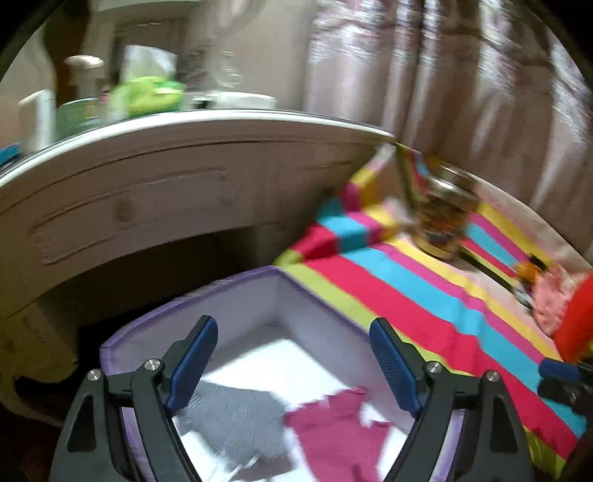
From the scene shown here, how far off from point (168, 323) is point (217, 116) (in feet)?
0.817

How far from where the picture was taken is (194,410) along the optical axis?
8.79 inches

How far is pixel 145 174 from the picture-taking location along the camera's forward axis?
23.5 centimetres

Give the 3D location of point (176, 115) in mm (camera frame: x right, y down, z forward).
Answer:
(-145, -171, 216)

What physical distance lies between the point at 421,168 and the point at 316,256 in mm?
419

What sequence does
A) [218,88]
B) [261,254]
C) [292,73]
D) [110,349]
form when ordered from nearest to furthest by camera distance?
[110,349] → [261,254] → [218,88] → [292,73]

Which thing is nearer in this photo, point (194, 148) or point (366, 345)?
point (366, 345)

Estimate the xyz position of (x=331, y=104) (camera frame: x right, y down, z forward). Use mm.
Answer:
(127, -504, 645)

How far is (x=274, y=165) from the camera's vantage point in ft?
1.131

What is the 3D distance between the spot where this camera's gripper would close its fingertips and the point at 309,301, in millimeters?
139

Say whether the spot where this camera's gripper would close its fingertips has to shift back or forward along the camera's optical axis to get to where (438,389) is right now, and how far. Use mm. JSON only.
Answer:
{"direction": "back", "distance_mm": 75}

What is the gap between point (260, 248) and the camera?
0.420 m

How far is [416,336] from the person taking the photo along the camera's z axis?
0.768 feet

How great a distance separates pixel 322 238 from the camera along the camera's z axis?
33.1cm

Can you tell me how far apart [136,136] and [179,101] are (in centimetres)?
19.5

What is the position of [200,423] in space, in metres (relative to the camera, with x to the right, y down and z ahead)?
(-0.117, 0.211, 0.210)

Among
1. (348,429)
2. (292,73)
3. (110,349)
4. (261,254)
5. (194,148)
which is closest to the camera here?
(110,349)

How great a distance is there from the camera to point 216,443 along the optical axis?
0.192 meters

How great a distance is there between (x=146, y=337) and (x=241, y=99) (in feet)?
1.527

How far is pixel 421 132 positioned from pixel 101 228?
738 millimetres

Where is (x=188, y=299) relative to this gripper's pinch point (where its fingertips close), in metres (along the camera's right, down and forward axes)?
(-0.112, 0.013, 0.093)

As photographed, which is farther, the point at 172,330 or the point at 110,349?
the point at 172,330

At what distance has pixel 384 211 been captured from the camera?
409 millimetres

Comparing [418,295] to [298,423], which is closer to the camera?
[298,423]

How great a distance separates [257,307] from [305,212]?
0.214 meters

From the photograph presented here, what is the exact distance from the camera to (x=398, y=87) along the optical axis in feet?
1.456

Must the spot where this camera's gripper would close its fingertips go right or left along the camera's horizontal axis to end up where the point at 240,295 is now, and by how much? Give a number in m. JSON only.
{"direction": "left", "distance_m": 0.064}
